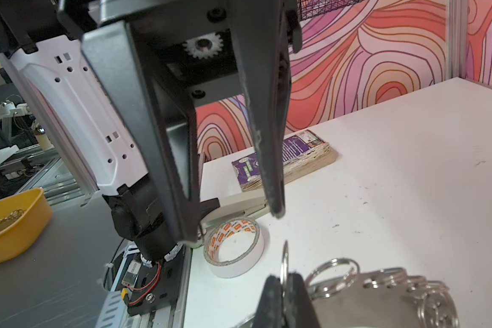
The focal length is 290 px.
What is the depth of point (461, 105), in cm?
64.6
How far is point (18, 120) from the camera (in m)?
1.022
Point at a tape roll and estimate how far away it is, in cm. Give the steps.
Pixel: (226, 269)
Endpoints: (207, 262), (260, 232)
Apparent size = √((260 - 207)² + (262 - 232)²) = 61 px
True size ≈ 8.7 cm
Distance = focal length · true size / apparent size = 290 · 8.7 / 61 = 41.4 cm
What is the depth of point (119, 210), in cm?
40.2
